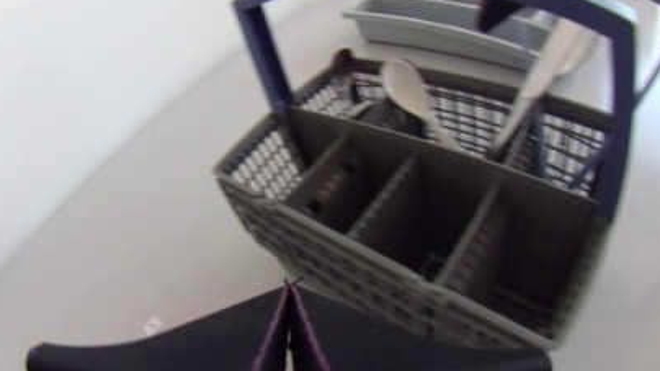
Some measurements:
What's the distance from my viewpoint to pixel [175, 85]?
64.9 cm

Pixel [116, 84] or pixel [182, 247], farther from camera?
pixel [116, 84]

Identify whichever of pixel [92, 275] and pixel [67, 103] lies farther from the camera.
pixel [67, 103]

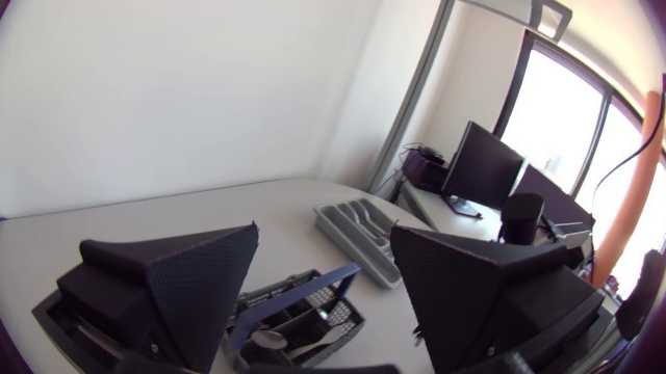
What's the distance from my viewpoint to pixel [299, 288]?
27.0 cm

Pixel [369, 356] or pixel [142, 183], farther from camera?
pixel [142, 183]

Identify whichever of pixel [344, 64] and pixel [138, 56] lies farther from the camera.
pixel [344, 64]

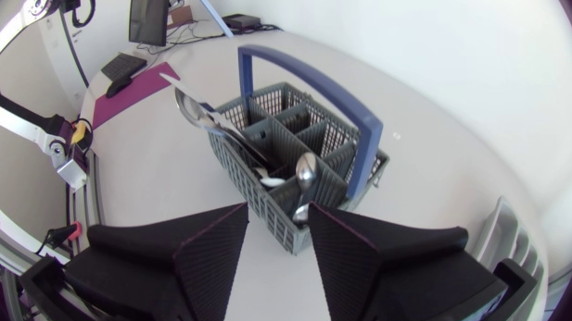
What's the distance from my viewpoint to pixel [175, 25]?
159.2 cm

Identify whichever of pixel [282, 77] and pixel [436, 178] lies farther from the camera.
pixel [282, 77]

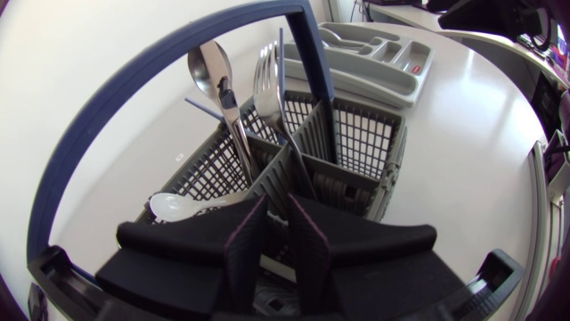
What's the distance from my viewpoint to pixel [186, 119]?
47.2 cm

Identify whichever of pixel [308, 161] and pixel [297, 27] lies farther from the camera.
pixel [308, 161]

